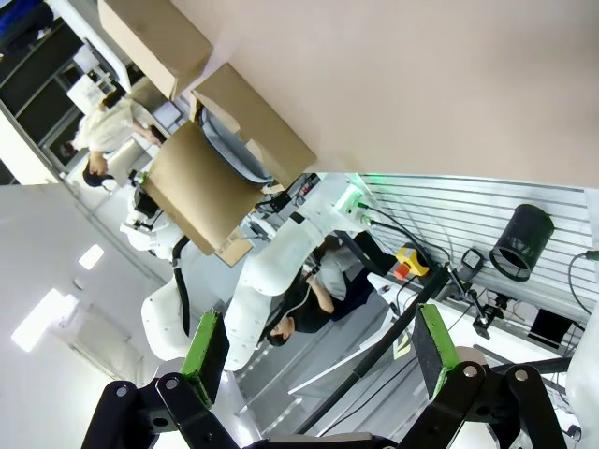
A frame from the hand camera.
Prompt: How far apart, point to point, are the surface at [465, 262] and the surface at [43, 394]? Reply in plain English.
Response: Going straight from the surface at [465, 262] to the surface at [43, 394] covers 96.2 in.

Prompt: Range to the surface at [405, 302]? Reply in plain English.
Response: Seen from the camera, the surface at [405, 302] lies at a depth of 40.3 in.

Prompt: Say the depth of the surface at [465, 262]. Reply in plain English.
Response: The surface at [465, 262] appears at a camera distance of 28.5 in.

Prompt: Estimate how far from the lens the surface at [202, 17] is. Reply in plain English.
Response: In this image, the depth of the surface at [202, 17] is roughly 18.2 in.

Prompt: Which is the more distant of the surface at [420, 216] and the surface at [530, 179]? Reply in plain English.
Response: In this photo, of the surface at [420, 216] and the surface at [530, 179], the more distant one is the surface at [420, 216].

